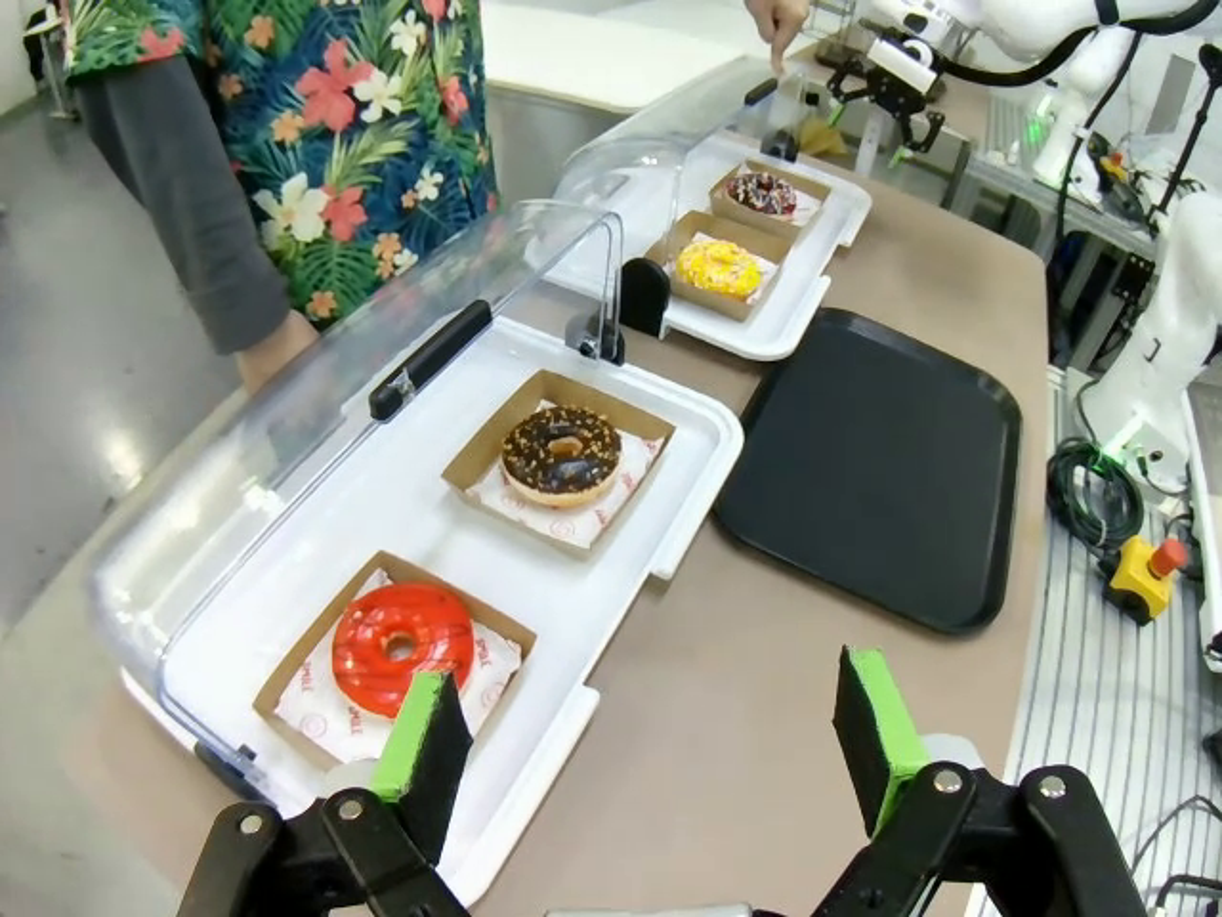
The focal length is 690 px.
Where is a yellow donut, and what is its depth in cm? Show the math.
Pixel: (715, 266)
Edges: (679, 256), (760, 277)
Apparent span = √((760 − 679)² + (277 − 256)²) = 84 px
Actual span ≈ 9.1 cm
Depth = focal length × actual span ÷ apparent span = 690 × 9.1 ÷ 84 = 74.8 cm
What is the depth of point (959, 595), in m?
0.51
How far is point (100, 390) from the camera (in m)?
1.71
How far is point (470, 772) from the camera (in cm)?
39.0
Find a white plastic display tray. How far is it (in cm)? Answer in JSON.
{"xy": [384, 501], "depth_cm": 52.0}
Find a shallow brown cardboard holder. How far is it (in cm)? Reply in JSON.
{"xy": [401, 572], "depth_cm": 45.8}
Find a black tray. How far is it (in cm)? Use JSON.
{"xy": [871, 482], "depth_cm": 58.4}
